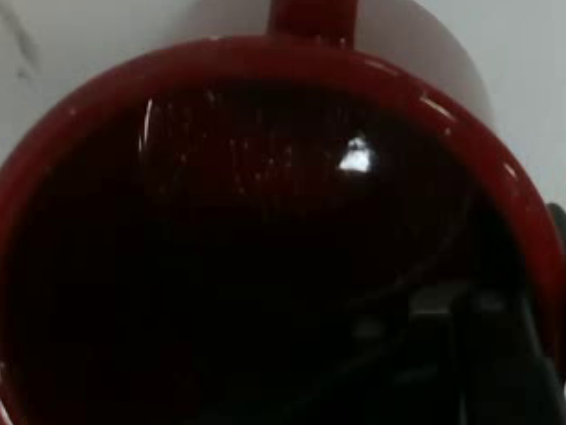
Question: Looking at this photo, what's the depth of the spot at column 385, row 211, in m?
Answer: The depth is 0.234 meters.

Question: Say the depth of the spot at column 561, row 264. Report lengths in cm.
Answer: Roughly 16.3 centimeters.

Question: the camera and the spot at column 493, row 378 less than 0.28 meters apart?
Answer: Yep.

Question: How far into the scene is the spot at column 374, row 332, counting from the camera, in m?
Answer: Approximately 0.149 meters.

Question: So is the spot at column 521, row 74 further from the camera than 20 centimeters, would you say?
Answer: Yep.

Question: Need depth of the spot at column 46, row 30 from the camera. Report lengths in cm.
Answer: 34.4 centimeters, roughly.

